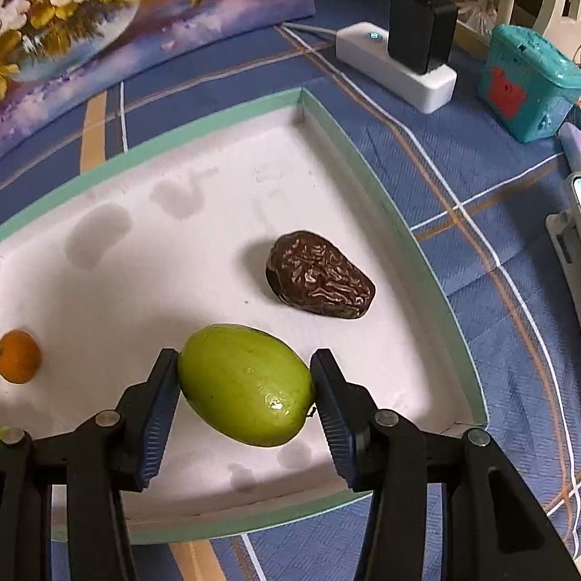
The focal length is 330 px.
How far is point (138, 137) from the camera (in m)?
0.25
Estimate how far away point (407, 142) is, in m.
0.20
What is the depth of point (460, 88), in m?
0.22
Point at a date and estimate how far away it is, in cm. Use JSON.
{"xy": [319, 276], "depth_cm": 14.7}
